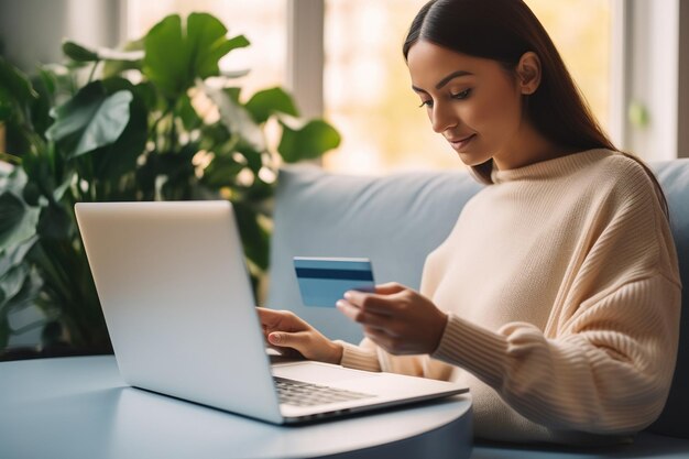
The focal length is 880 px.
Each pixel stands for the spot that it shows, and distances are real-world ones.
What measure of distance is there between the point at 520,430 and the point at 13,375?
0.70 m

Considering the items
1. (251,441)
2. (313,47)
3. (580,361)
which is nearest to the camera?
(251,441)

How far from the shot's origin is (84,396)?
43.3 inches

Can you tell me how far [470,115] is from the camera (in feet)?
4.00

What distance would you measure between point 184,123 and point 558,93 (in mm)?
1198

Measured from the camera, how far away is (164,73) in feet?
6.86

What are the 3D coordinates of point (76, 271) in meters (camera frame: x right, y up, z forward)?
(-0.62, -0.10, 2.05)

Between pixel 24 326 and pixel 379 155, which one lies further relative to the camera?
pixel 379 155

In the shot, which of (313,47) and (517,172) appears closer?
(517,172)

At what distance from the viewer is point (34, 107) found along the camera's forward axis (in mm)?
2035

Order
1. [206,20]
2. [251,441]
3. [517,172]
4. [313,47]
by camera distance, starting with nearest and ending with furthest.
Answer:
[251,441], [517,172], [206,20], [313,47]

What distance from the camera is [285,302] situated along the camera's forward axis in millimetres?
1820

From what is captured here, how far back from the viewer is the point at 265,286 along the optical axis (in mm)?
2355

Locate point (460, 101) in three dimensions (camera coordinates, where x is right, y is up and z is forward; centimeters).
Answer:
(16, 18, 123)

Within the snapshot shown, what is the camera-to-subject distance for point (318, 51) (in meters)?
2.57

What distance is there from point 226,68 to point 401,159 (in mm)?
587

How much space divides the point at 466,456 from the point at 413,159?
69.4 inches

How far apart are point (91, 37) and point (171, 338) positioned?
5.61ft

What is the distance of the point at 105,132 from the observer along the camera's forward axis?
6.07 ft

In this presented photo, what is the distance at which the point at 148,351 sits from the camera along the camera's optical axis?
1063 millimetres

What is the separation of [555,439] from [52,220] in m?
1.22

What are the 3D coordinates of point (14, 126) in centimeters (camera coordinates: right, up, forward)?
(-79, 25, 211)

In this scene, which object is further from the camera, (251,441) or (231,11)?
(231,11)
